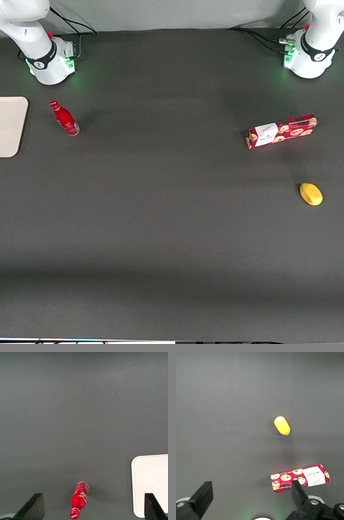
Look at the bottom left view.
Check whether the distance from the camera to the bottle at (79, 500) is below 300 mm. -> no
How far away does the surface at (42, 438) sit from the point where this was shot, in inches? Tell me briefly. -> The depth of the surface at (42, 438) is 26.7 in.
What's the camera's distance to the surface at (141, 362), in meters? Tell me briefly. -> The distance between the lens and the surface at (141, 362) is 0.593 m.
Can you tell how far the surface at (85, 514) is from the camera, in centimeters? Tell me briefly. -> Looking through the camera, the surface at (85, 514) is about 71.3 cm away.
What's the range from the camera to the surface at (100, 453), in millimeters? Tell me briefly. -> The surface at (100, 453) sits 664 mm from the camera.
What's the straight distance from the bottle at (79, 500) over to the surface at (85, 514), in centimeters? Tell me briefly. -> As the crow flies, the bottle at (79, 500) to the surface at (85, 514) is 18.3 cm.
